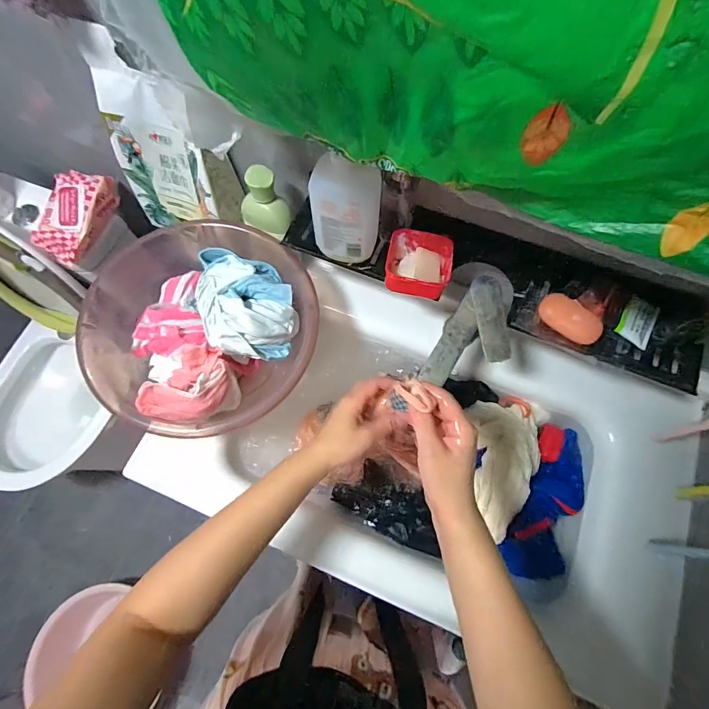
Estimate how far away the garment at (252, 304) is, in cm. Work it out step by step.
Opposite edges: (233, 252), (233, 358)
True size ≈ 16.8 cm
Size in pixels = 358 - 252 = 106 px
Focal length ≈ 390 px
Depth = focal length · true size / size in pixels = 390 · 16.8 / 106 = 61.8 cm
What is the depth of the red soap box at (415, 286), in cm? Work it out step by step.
Opposite edges: (386, 257), (451, 270)
True size ≈ 9.3 cm
Size in pixels = √((451 - 386)² + (270 - 257)²) = 66 px
Depth = focal length · true size / size in pixels = 390 · 9.3 / 66 = 55.0 cm
